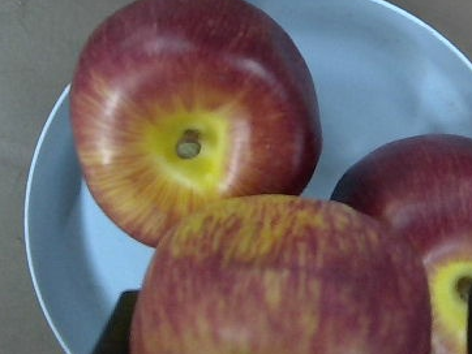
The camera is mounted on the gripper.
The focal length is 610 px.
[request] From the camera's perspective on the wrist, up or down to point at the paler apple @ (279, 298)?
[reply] up
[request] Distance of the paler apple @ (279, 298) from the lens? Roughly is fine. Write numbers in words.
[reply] twelve centimetres
